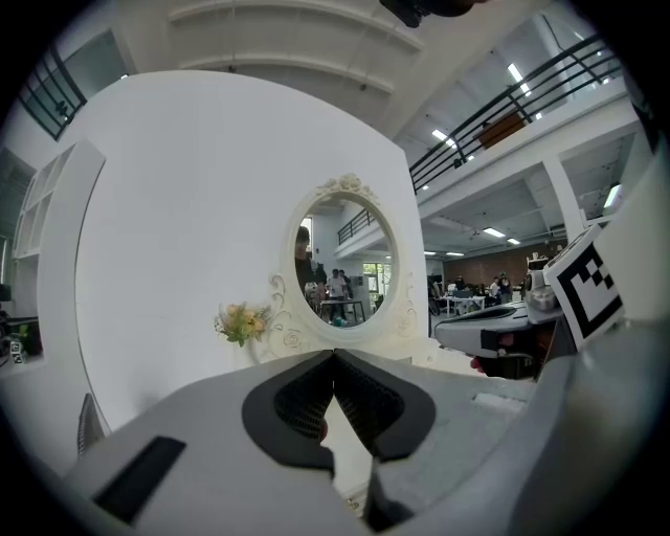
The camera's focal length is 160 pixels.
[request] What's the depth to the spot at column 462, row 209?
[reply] Its depth is about 2.91m.
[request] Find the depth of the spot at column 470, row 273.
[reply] Looks like 5.32m.
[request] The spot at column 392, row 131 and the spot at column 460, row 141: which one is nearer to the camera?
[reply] That would be the spot at column 460, row 141.
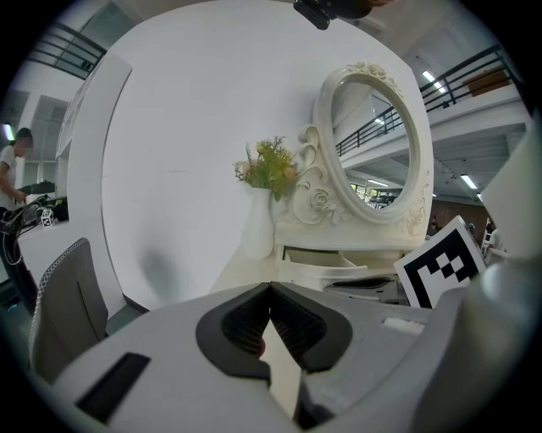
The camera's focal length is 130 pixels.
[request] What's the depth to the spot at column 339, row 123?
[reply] Its depth is about 0.35m.
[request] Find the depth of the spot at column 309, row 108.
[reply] Looks like 0.33m.
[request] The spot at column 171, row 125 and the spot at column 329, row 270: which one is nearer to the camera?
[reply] That would be the spot at column 329, row 270.
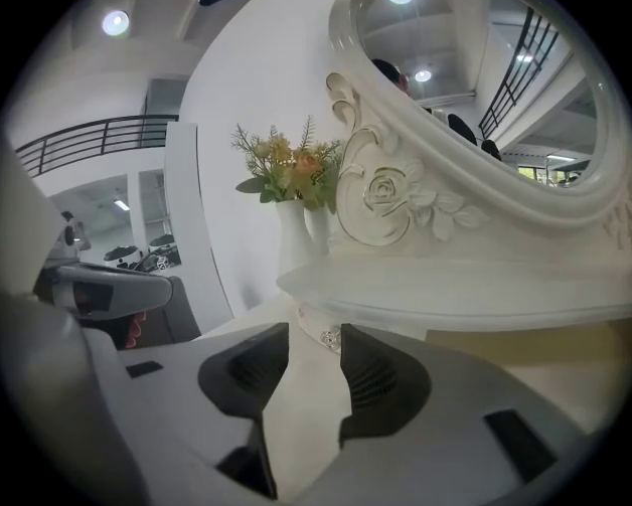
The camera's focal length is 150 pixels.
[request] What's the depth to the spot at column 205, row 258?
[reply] Its depth is about 1.04m.
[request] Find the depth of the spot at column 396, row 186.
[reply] Looks like 0.17m.
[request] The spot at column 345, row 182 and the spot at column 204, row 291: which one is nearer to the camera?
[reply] That would be the spot at column 345, row 182.
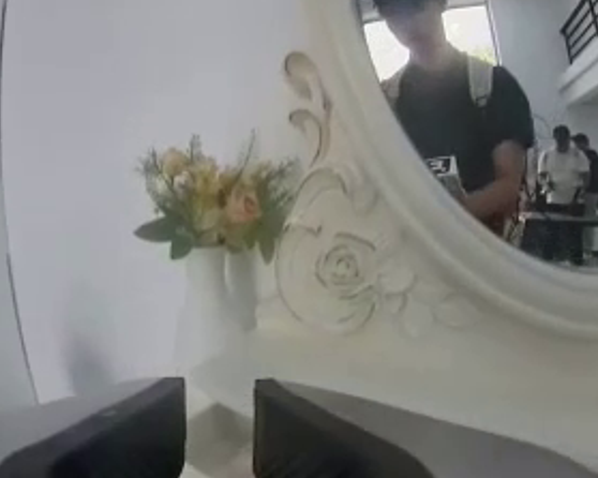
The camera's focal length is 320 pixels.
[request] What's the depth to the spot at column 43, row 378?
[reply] Its depth is about 0.91m.
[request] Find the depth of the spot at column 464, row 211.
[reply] Looks like 0.29m.
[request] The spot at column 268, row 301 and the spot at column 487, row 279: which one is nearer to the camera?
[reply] That would be the spot at column 487, row 279.
